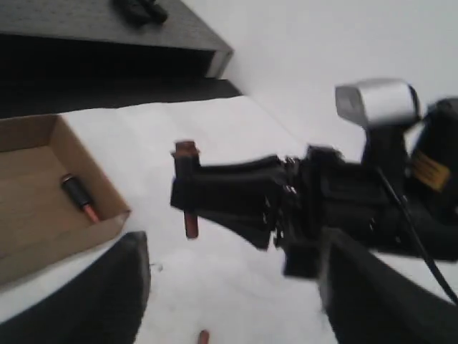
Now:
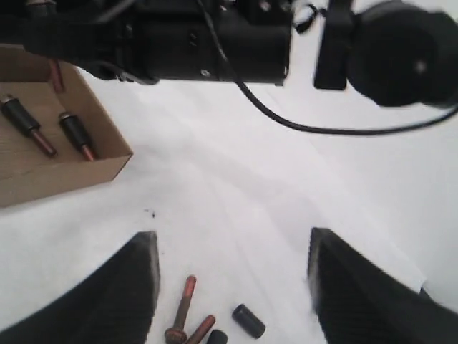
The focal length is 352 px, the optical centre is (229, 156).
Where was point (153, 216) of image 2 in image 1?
[161, 269]
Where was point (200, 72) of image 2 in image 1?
moved
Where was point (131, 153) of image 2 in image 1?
[130, 210]
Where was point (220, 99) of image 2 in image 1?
[224, 134]
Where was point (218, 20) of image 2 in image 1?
moved
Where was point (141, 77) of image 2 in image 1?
moved
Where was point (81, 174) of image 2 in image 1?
[81, 239]
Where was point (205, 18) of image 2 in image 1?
moved
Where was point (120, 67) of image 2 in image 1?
moved
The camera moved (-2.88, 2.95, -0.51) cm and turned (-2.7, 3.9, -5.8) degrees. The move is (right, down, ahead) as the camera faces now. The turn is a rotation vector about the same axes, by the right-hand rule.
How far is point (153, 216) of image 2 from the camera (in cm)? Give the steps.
In image 1: (161, 269)
Lens distortion: small
Without the rotation = (161, 269) rotated by (2.7, -3.9, 5.8) degrees = (127, 244)
Shift in y = 244 - 216 = 28 px
Pixels from centre = 244 - 156 = 88 px
Depth = (focal length * move down - pixels from centre * move ahead) / shift = (352 * 2.95 - 88 * (-0.51)) / 28 = (1038.4 - (-44.88)) / 28 = 1083.28 / 28 = 38.7 cm
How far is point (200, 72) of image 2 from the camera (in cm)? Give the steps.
In image 1: it moved, so can't triangulate
Estimated depth ≈ 24.6 cm
